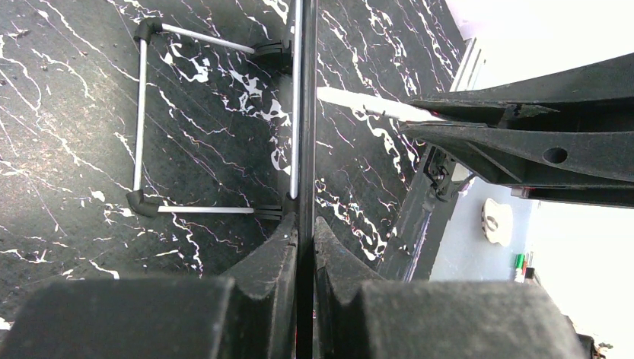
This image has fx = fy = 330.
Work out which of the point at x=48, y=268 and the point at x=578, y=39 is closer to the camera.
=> The point at x=48, y=268.
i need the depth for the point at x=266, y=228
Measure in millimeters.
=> 323 mm.
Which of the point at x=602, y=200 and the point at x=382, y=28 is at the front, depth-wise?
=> The point at x=602, y=200.
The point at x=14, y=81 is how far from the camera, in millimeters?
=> 203 mm.
